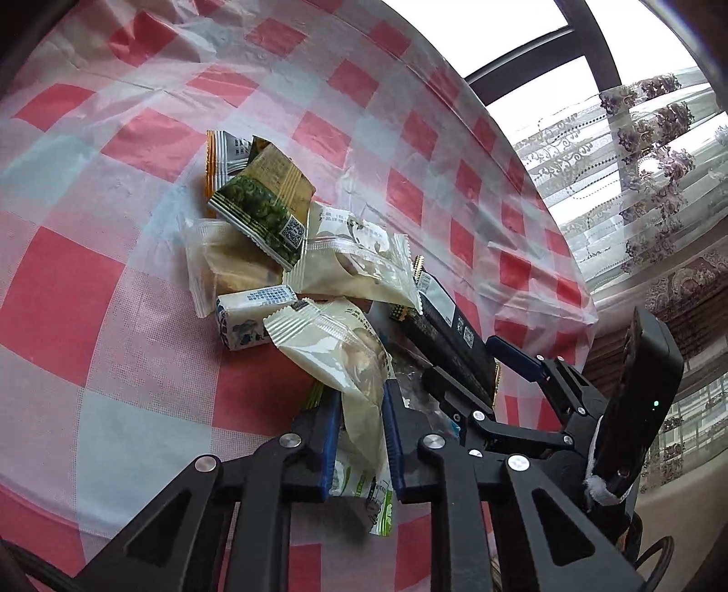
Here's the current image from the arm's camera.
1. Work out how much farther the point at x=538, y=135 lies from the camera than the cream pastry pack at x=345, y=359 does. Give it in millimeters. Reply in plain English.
The gap is 364 mm.
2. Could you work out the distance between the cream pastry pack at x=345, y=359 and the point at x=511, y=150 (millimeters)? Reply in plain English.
Looks like 537 mm.
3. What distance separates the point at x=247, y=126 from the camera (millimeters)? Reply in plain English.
It's about 171 mm away.
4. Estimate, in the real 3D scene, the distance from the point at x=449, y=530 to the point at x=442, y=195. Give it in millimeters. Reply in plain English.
roughly 369 mm
